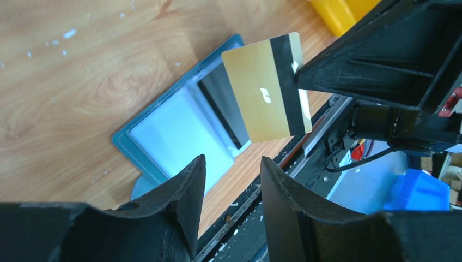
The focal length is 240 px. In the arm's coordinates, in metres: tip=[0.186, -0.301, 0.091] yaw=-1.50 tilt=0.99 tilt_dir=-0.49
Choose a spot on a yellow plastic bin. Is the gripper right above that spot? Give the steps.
Yellow plastic bin: pixel (340, 13)
Where the gripper would land: (179, 146)
Gap right in the picture ~ 0.209 m
Gap up in the picture ~ 0.157 m
Picture right, in the arm's axes = (cos(yaw), sin(yaw)) = (cos(-1.50), sin(-1.50)) = (0.071, -0.997)
Picture up, in the arm's axes = (-sin(yaw), cos(yaw)) = (0.997, 0.071)
Move = gap right * picture right + gap up * picture up = 0.209 * (0.071, -0.997) + 0.157 * (0.997, 0.071) = (0.171, -0.197) m
New position = tip + move = (0.186, -0.301) + (0.171, -0.197) = (0.357, -0.498) m
Length of the move = sqrt(0.171**2 + (-0.197)**2) = 0.261 m
Lined up (within 0.02 m)? 0.261 >= 0.02, so no
